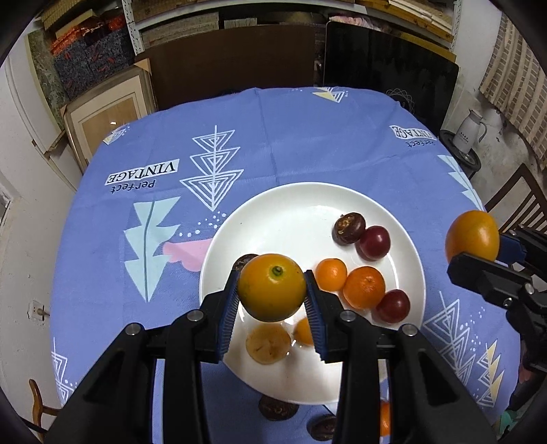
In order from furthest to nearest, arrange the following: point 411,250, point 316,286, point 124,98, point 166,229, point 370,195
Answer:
point 124,98
point 370,195
point 166,229
point 411,250
point 316,286

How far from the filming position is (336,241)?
0.831 feet

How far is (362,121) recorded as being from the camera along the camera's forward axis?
398 mm

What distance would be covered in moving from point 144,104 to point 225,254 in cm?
102.1

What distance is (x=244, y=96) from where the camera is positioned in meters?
0.457

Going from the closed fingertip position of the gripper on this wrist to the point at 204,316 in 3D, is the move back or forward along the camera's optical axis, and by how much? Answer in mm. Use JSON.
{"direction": "back", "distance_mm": 55}

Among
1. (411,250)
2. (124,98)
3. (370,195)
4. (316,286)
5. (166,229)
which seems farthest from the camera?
(124,98)

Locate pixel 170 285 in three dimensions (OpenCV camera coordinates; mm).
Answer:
(-125, 74, 232)

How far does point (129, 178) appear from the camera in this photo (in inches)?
12.98

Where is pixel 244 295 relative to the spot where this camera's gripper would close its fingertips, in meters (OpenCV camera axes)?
(-0.012, 0.000, -0.032)

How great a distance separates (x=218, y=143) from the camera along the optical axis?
367 millimetres

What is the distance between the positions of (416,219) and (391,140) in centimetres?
19.1

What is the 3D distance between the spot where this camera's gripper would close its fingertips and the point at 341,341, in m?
0.070

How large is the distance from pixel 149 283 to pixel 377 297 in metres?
0.270

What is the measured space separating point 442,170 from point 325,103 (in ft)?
1.024

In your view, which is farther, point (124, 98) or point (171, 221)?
point (124, 98)

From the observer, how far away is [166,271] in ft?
0.787

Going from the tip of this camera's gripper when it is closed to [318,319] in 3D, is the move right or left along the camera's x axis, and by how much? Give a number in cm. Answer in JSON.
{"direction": "right", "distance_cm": 2.0}

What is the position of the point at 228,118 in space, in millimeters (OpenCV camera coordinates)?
(-93, -232, 411)

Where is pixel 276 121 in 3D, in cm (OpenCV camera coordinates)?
(1.1, -21.3, 39.7)

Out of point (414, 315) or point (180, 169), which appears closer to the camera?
point (414, 315)

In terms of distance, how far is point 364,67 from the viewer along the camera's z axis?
0.765 m

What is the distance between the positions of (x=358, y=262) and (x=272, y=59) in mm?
1010

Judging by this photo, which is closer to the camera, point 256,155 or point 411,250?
point 411,250

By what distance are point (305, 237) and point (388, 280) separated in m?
0.120

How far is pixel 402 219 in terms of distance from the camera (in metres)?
0.273

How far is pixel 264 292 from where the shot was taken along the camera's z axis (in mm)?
92
